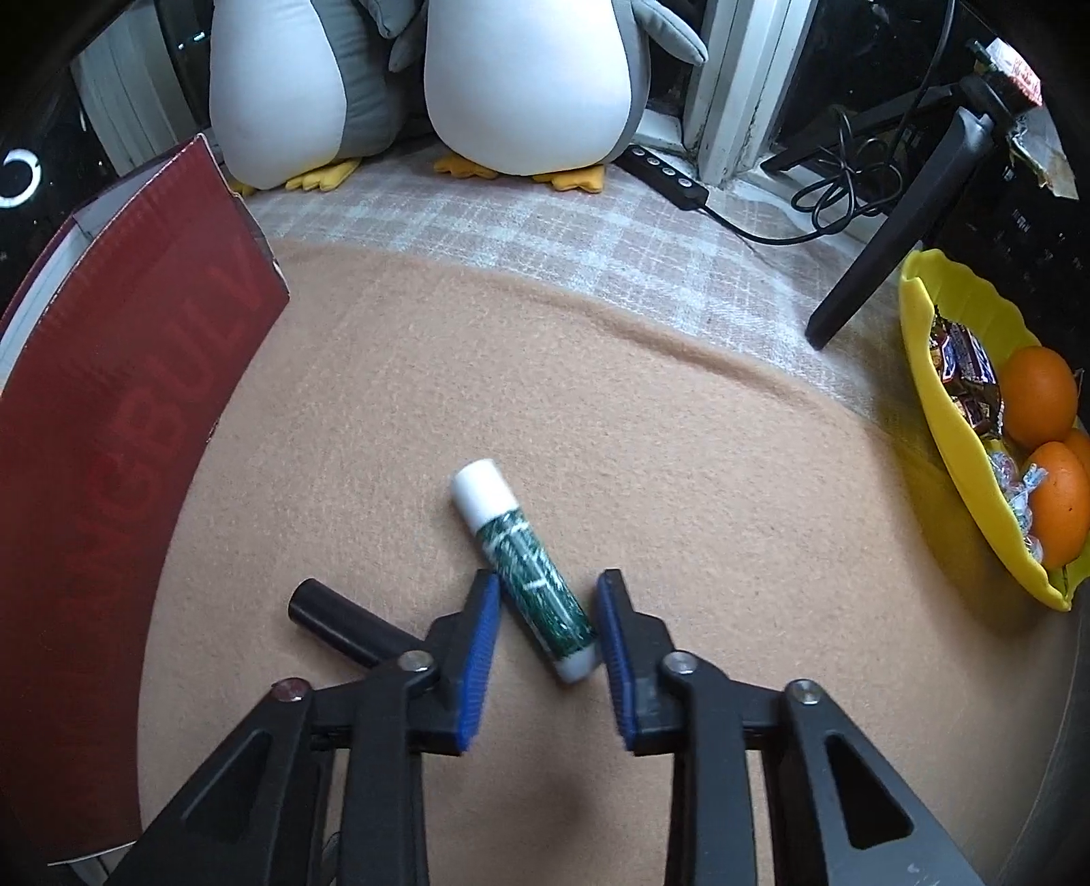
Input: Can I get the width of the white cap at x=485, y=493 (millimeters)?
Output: 17 millimeters
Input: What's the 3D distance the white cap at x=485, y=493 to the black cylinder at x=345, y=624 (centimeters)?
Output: 5.9 centimeters
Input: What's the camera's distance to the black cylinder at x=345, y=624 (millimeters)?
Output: 108 millimeters
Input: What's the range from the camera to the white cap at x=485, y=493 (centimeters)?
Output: 12.5 centimeters
